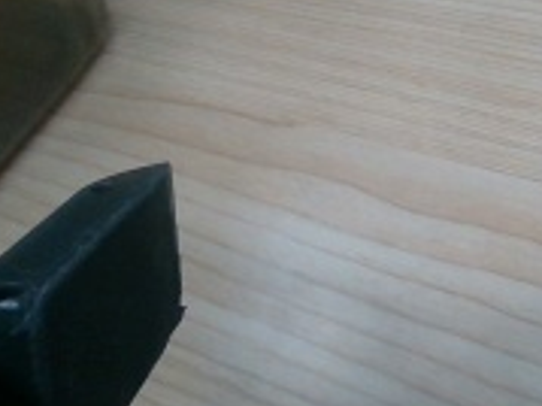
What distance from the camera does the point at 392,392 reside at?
0.447 feet

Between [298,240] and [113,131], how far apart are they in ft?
0.22

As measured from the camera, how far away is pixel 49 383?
7.0 cm

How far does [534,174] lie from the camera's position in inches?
6.47

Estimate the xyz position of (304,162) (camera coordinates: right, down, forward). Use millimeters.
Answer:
(10, -11, 178)

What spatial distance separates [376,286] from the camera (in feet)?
0.50

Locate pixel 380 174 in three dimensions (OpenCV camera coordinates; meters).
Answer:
(0.029, -0.008, 0.172)

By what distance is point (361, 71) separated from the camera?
19.7cm

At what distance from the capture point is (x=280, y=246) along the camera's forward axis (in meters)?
0.16

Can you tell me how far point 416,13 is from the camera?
0.690 feet

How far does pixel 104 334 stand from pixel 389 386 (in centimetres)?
7.5

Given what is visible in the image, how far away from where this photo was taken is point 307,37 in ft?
0.69

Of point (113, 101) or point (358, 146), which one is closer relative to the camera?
point (358, 146)

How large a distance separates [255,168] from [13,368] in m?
0.12

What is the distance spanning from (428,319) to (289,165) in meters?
0.06

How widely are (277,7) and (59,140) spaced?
82 millimetres

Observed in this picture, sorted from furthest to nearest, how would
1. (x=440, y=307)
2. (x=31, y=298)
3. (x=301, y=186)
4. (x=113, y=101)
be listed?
(x=113, y=101), (x=301, y=186), (x=440, y=307), (x=31, y=298)

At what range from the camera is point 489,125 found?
6.96 inches

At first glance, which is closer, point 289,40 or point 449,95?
point 449,95

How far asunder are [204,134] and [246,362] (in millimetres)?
71

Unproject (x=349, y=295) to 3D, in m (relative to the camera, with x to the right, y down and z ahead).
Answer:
(0.019, 0.021, 0.152)

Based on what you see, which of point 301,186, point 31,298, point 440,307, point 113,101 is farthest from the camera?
point 113,101

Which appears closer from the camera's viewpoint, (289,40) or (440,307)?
(440,307)
